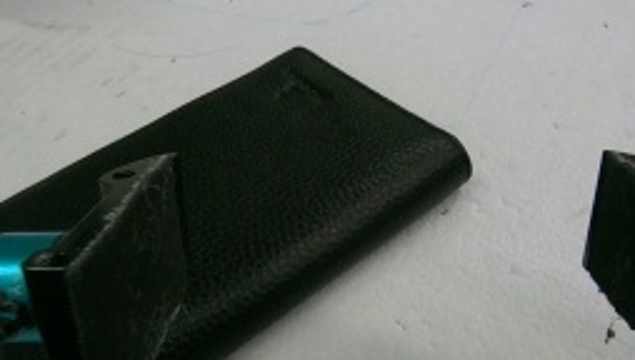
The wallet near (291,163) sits 17.1 cm from the camera.
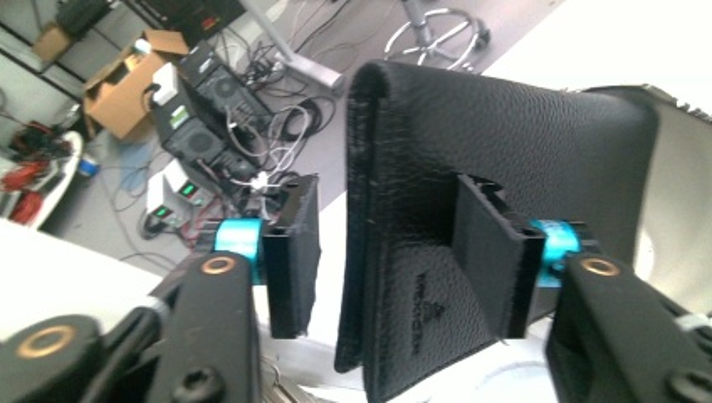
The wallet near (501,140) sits 11.2 cm from the camera.
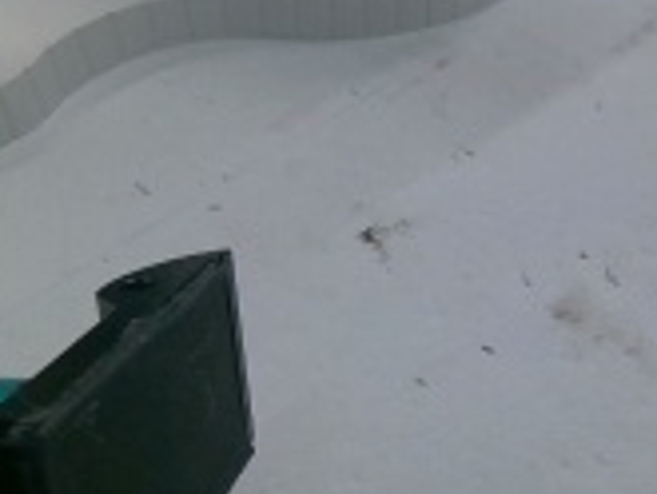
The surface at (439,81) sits 25.5 cm from the camera.
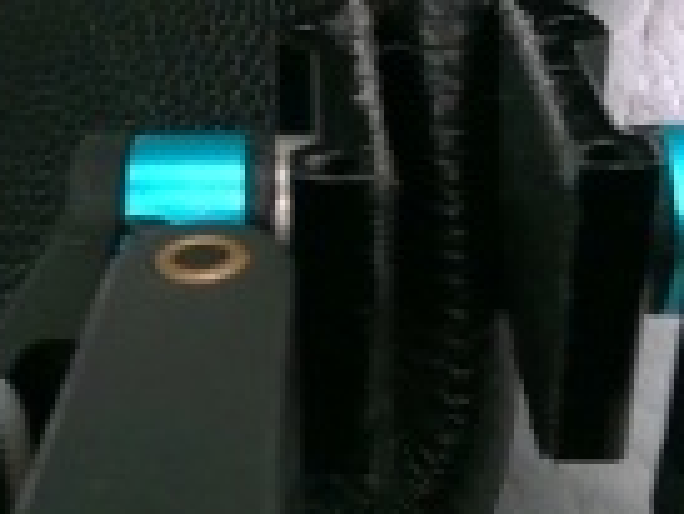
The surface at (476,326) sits 10.1 cm from the camera.
